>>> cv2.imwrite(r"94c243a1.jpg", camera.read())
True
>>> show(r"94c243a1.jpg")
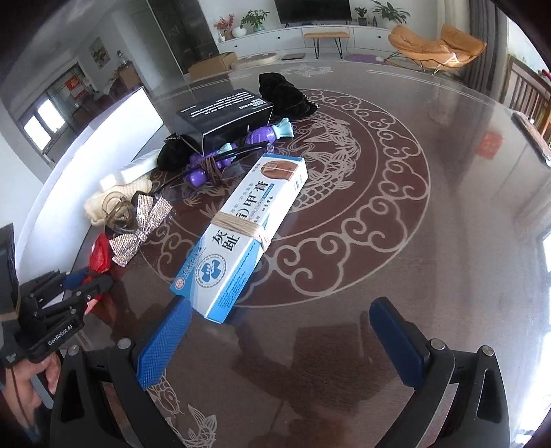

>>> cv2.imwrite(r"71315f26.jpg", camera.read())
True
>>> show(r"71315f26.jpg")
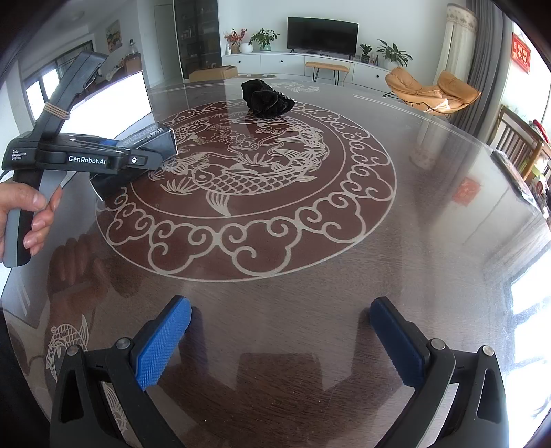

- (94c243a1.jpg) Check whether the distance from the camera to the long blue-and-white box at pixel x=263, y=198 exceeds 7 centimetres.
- Yep
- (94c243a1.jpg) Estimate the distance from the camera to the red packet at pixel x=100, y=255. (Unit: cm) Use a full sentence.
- The estimated depth of the red packet at pixel x=100, y=255 from the camera is 17 centimetres.
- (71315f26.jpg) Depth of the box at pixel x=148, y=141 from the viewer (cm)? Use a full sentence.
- The distance between the lens and the box at pixel x=148, y=141 is 17 centimetres.
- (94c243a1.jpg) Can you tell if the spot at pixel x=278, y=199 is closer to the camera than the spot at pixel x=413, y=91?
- Yep
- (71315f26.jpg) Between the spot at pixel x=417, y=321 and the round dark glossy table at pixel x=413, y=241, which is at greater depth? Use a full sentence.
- Measured from the camera, the farther of the spot at pixel x=417, y=321 and the round dark glossy table at pixel x=413, y=241 is the round dark glossy table at pixel x=413, y=241.
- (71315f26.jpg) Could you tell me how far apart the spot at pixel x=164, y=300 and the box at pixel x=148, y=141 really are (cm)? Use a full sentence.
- The spot at pixel x=164, y=300 and the box at pixel x=148, y=141 are 16 centimetres apart.
